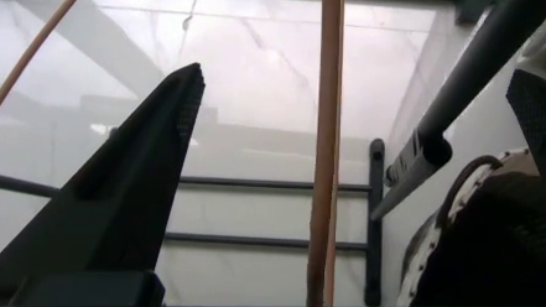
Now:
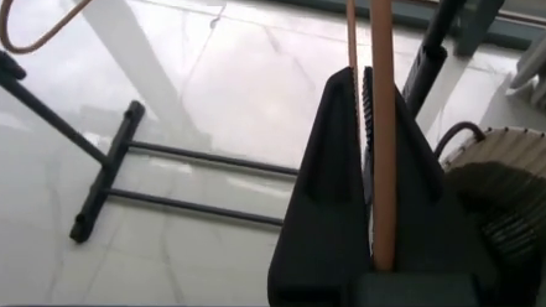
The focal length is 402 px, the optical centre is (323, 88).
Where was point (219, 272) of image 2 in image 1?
[233, 298]
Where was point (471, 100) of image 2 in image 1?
hidden
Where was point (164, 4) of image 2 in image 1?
[128, 8]
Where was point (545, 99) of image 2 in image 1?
out of view
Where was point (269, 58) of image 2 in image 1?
[252, 56]
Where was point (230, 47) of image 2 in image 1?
[209, 49]
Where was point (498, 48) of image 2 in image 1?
hidden
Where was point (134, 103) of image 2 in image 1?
[115, 130]
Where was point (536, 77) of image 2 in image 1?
out of view
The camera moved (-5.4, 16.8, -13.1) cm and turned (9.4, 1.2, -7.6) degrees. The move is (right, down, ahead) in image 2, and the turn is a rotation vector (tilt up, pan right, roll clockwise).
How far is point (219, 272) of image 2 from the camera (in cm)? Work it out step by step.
Same point in image 1: (233, 298)
Lens distortion: small
Without the rotation = (233, 298) rotated by (-9.4, -1.2, 7.6) degrees = (179, 375)
Parallax in y = 375 − 272 = 103 px
Pixels from centre = 375 − 88 = 287 px
Depth = (focal length × move down − pixels from centre × move ahead) / parallax = (402 × 16.8 − 287 × (-13.1)) / 103 = (6753.6 − (-3759.7)) / 103 = 10513.3 / 103 = 102.1 cm
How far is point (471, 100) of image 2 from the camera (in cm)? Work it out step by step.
Same point in image 1: hidden, so can't triangulate
Depth by eye ≈ 127.2 cm
